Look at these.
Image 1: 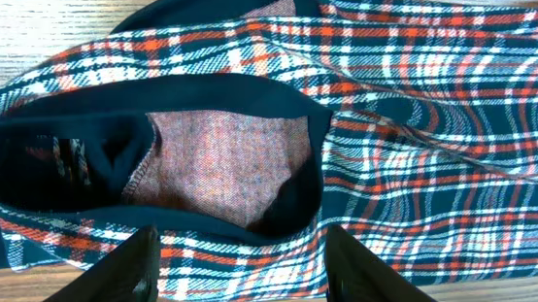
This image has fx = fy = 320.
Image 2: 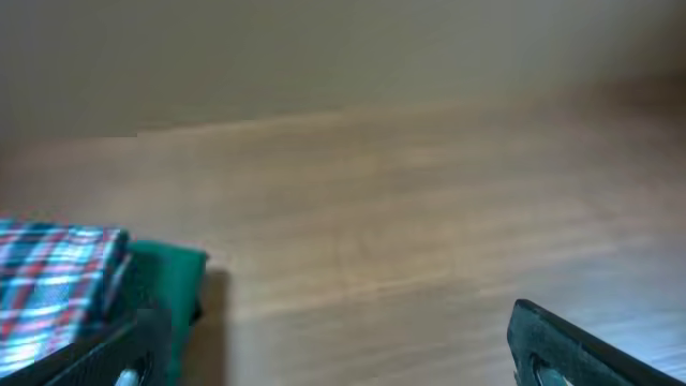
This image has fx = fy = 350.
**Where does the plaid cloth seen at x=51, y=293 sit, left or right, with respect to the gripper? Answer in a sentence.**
For the plaid cloth seen at x=51, y=293, it's left.

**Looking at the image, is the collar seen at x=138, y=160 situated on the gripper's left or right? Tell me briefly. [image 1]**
From what I can see, left.

